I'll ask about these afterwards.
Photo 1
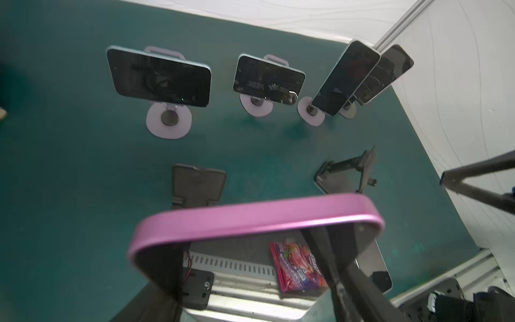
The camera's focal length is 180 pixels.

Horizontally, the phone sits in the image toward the left.
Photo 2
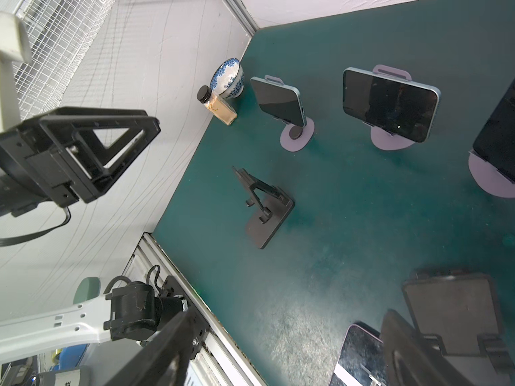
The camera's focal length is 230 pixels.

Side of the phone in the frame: right.
